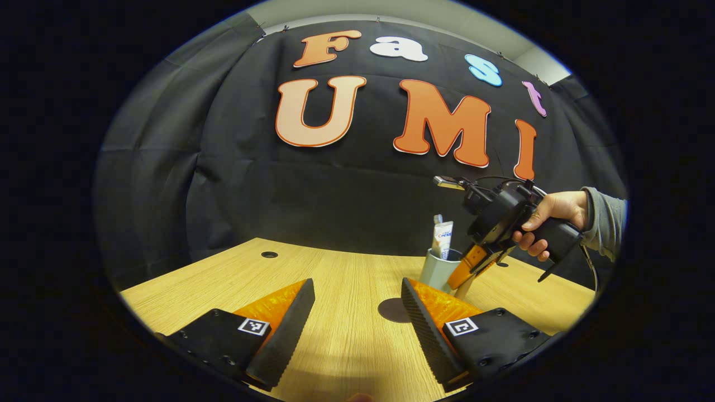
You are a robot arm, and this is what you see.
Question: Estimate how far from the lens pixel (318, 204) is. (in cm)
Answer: Close to 58.5 centimeters.

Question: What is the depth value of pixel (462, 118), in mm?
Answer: 483 millimeters or so.

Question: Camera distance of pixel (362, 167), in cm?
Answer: Approximately 54.7 centimeters.

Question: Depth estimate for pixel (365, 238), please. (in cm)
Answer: I'd estimate 61.4 centimeters.

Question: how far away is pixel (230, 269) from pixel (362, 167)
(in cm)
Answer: Close to 51.9 centimeters.

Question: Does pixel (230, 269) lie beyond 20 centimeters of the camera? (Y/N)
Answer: Y.

